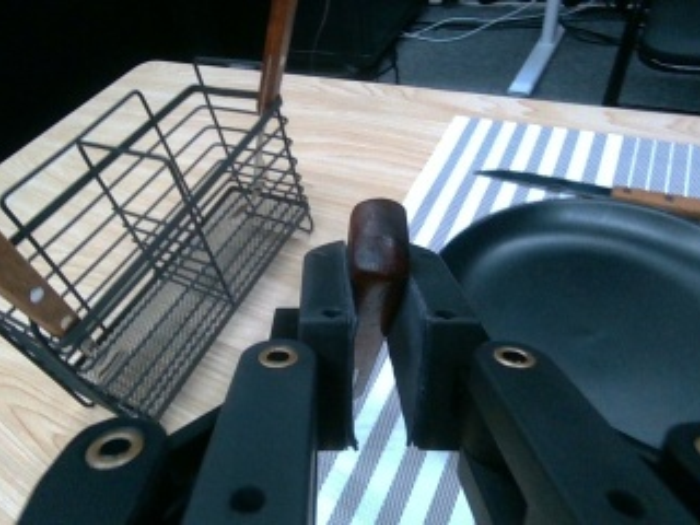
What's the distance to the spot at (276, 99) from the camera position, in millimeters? 302 mm
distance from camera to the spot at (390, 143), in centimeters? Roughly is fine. 48 cm
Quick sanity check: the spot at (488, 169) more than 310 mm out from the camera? yes
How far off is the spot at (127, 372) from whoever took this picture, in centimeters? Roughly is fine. 33 cm
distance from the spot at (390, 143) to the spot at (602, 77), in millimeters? 1476 mm
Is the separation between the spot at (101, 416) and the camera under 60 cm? yes
